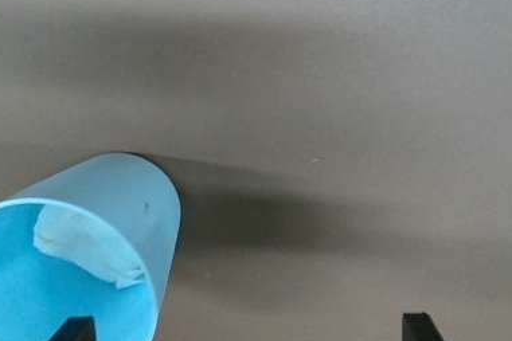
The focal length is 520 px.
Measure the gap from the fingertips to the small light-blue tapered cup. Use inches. 4.5
